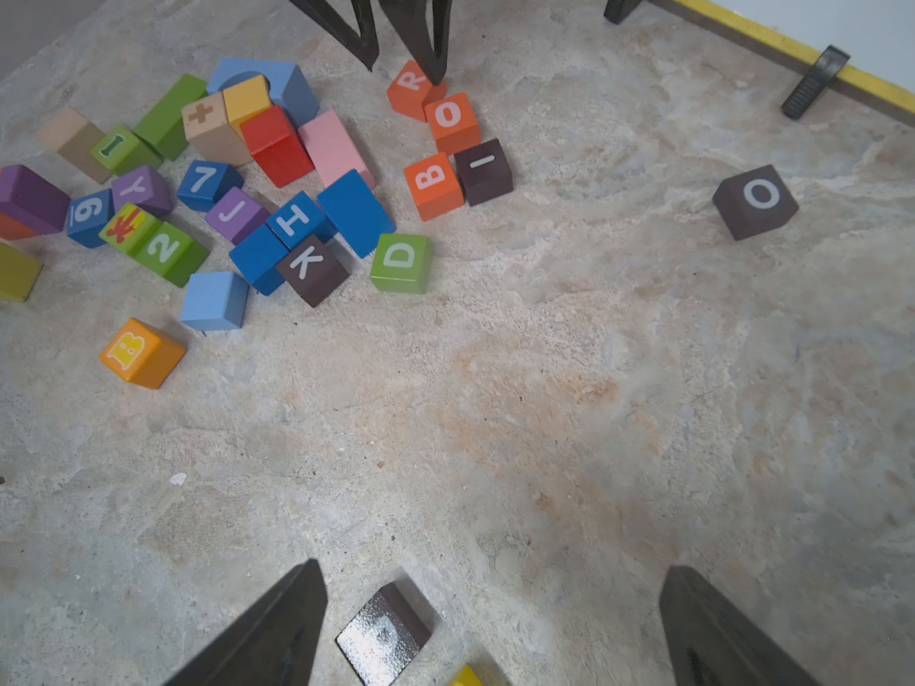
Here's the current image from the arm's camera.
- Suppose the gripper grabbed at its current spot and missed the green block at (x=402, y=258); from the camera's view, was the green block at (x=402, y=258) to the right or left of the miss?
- Left.
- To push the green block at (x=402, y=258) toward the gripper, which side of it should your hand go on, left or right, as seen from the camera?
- Left.
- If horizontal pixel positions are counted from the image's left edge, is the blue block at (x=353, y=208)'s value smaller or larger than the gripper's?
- Smaller.
